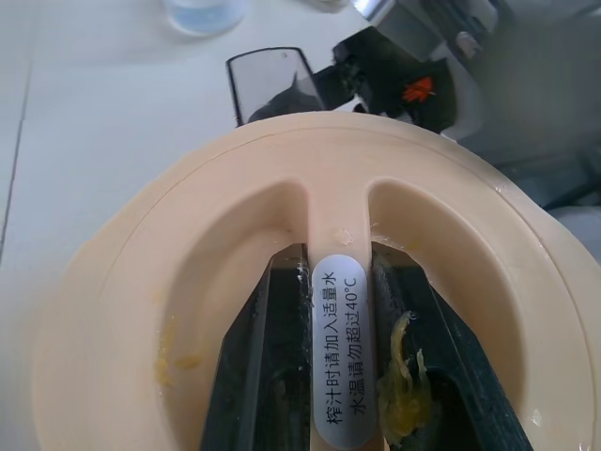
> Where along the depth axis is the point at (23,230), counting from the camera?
I'd estimate 10.3 inches.
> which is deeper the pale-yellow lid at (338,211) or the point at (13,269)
It would be the point at (13,269).
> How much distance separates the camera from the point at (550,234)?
Maybe 3.8 inches.
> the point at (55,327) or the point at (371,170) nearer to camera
Pretty sure it's the point at (55,327).
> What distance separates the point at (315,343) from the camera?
The camera is 3.0 inches from the point at (315,343).
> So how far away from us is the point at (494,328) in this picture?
Looks like 3.8 inches.
